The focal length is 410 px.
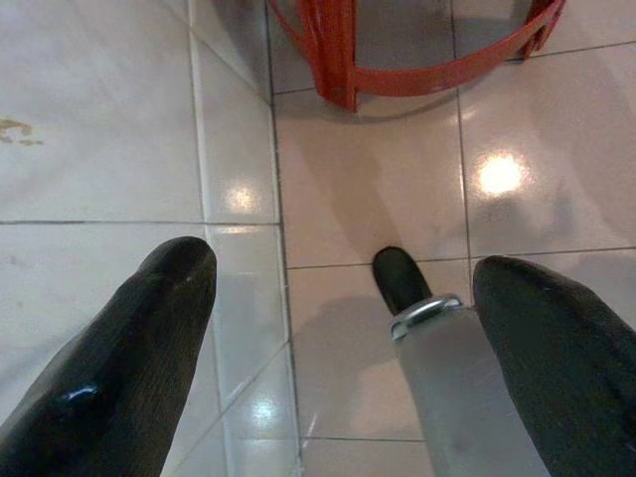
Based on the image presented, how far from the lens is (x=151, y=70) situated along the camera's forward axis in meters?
0.318

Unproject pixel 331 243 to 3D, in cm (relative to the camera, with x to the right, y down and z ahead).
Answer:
(1.9, 0.8, 65.8)

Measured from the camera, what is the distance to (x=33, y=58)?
21.0 cm

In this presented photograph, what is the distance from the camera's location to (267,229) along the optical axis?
0.601m

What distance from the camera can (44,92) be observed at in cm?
21.4

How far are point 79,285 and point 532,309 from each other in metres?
0.230

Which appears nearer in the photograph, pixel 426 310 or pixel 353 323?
pixel 426 310

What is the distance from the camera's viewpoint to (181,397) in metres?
0.083

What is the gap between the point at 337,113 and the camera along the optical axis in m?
0.639

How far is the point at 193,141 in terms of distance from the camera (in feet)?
1.235

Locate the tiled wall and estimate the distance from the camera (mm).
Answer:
[98, 109], 253 mm

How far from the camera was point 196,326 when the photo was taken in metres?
0.089

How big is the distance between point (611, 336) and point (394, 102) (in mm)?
607

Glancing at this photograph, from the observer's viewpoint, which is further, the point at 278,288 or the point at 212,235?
the point at 278,288

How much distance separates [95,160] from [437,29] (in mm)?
554

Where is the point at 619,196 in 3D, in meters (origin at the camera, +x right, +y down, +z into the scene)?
(0.436, -0.062, 0.587)

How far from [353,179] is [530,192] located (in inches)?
10.49

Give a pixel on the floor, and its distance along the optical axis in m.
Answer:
[378, 180], 0.636 m
